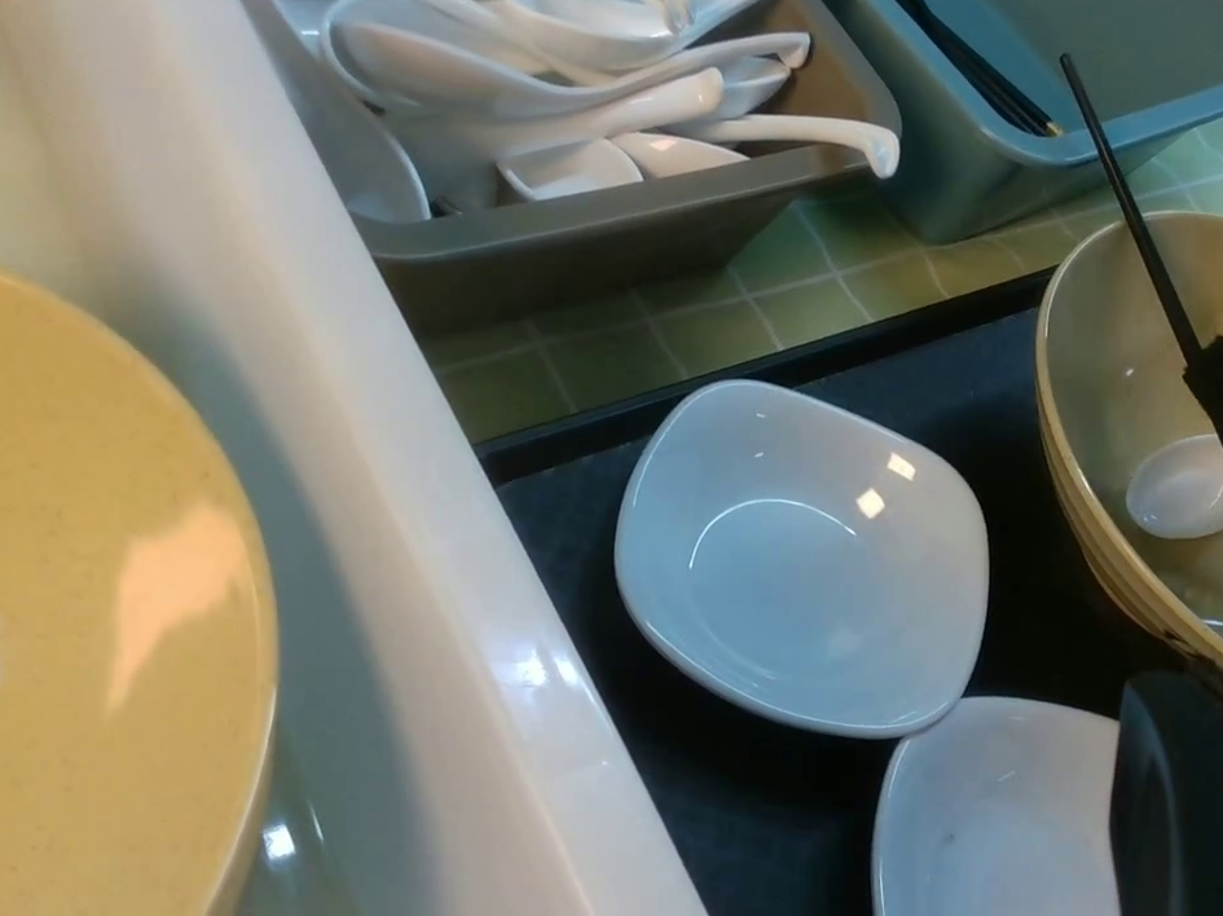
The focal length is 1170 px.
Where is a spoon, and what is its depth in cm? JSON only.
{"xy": [583, 167], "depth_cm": 43.2}
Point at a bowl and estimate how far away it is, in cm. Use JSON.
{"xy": [801, 538], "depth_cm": 42.6}
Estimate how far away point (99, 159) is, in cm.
34.6
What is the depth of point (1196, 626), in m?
0.368
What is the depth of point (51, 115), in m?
0.386
